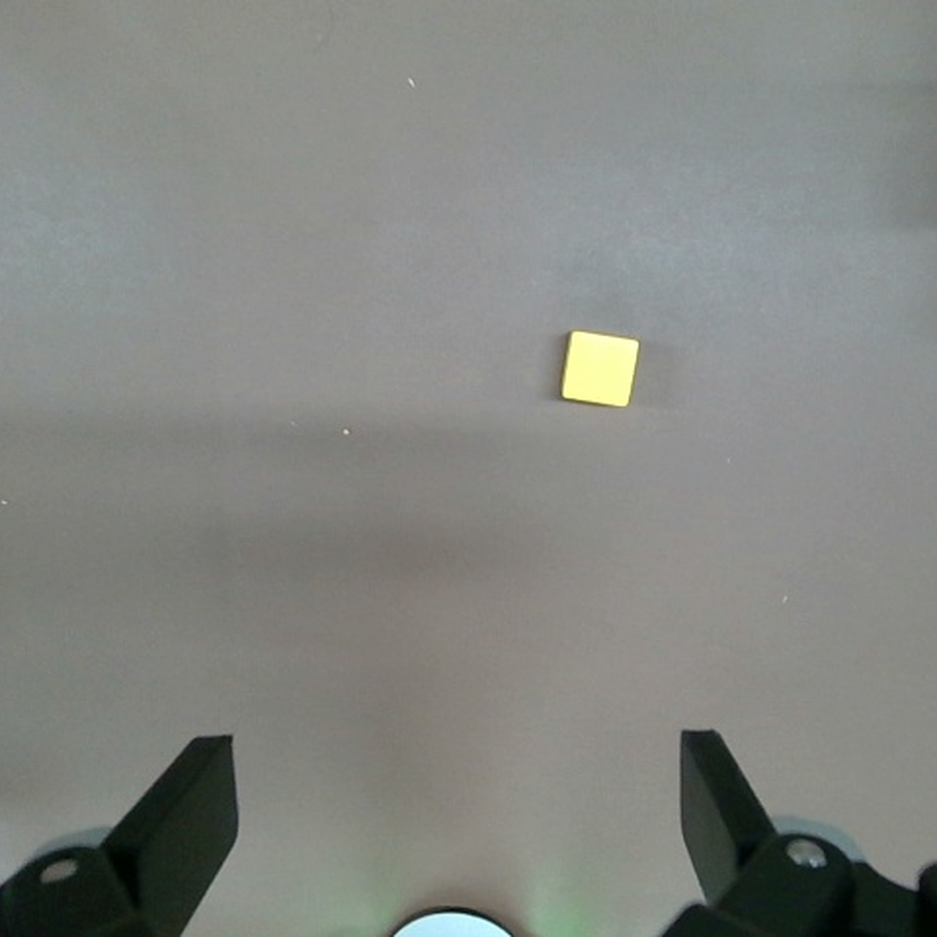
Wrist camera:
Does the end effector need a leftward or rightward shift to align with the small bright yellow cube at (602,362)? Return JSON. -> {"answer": "right"}
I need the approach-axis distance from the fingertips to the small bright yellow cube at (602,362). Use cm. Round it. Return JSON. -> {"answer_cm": 41}
